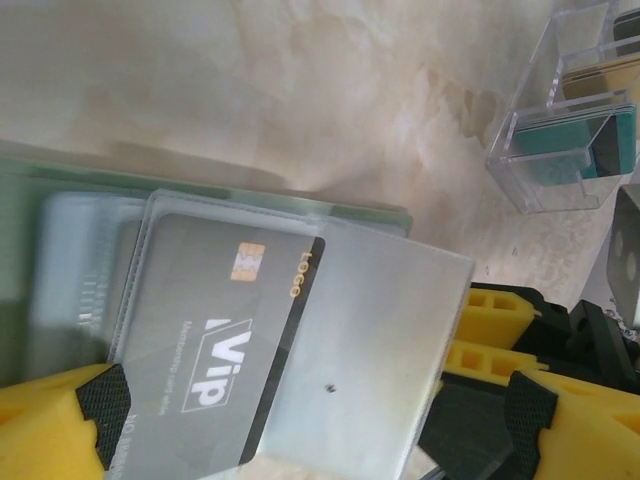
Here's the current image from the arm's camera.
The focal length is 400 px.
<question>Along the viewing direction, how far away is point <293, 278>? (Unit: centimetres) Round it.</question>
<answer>12 centimetres</answer>
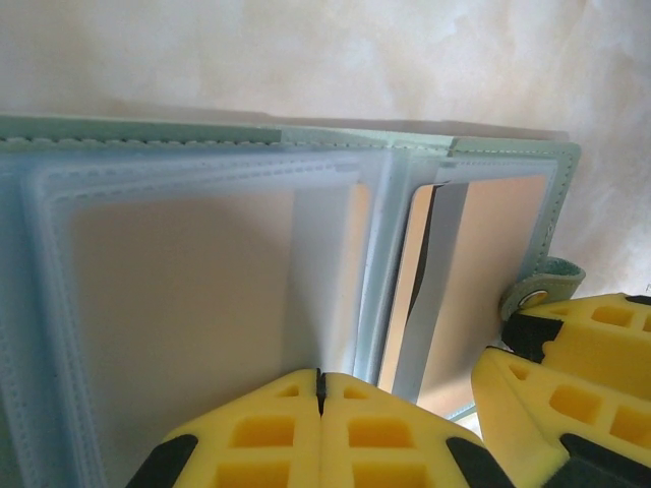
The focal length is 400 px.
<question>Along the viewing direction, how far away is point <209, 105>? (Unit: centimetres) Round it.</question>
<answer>7 centimetres</answer>
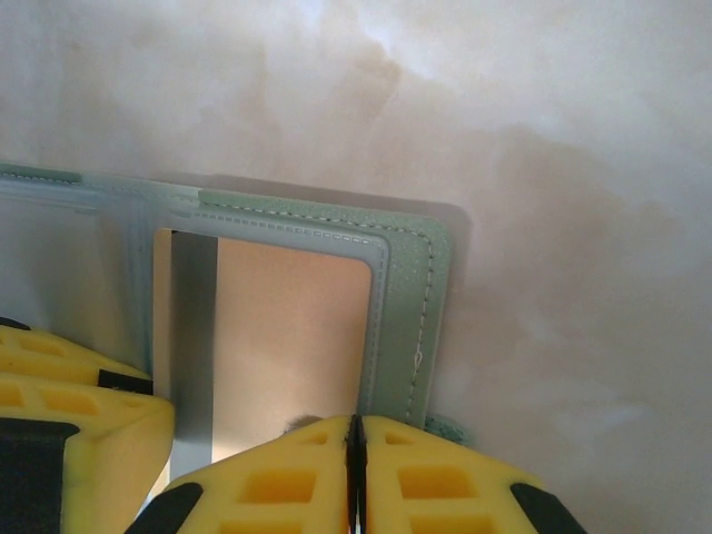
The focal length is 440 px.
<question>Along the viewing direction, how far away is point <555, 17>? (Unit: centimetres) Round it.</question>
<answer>7 centimetres</answer>
